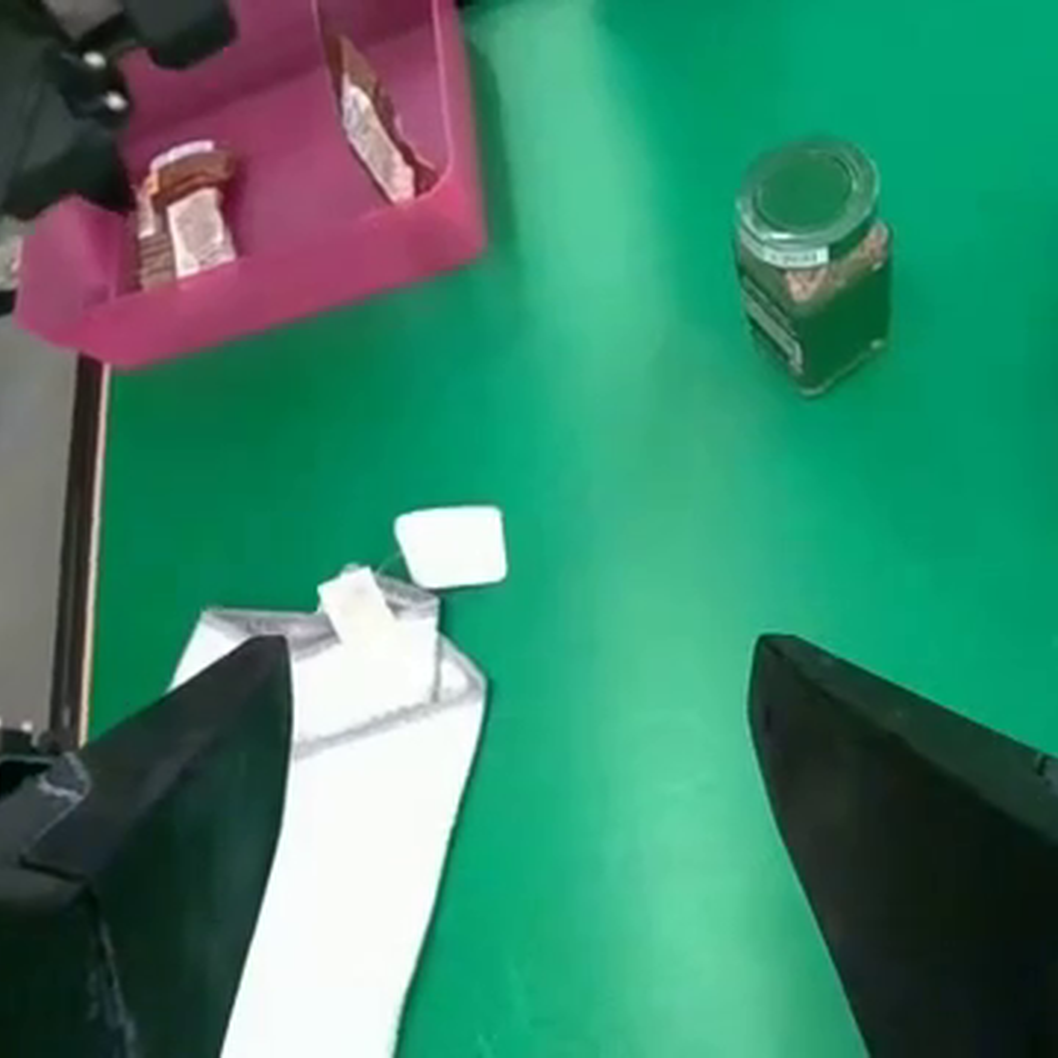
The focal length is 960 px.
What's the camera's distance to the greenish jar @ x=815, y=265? 31.6 centimeters
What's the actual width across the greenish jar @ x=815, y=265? 5.1 centimeters
